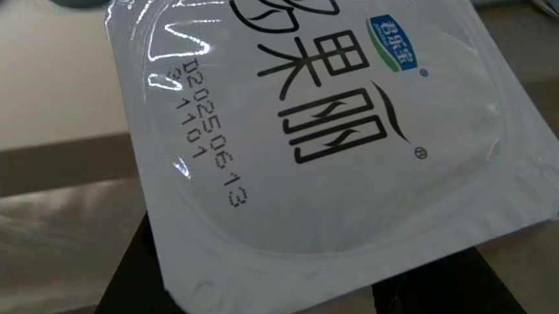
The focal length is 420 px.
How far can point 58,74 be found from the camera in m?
0.442

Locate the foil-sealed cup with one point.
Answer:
(326,111)

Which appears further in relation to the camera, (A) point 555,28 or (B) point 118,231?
(B) point 118,231

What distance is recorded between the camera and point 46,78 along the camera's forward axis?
1.435 feet

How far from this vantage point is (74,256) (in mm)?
769

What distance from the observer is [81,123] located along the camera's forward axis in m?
0.411

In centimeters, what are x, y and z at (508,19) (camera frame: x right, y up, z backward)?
(29.3, 17.8, -56.9)

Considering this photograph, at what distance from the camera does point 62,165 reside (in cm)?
42.7

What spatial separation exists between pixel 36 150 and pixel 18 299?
529 mm

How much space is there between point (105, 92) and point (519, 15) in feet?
1.719

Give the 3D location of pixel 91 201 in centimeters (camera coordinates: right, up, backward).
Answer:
(-32.1, -7.6, -71.1)

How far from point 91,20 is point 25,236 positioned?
0.436 metres

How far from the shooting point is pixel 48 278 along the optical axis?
2.558 feet

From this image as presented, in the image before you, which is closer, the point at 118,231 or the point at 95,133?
the point at 95,133

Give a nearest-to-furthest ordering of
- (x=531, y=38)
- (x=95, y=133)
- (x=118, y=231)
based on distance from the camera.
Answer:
(x=95, y=133) < (x=531, y=38) < (x=118, y=231)

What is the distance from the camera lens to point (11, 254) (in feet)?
2.419

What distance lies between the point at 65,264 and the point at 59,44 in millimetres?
475

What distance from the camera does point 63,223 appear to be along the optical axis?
71.9 cm
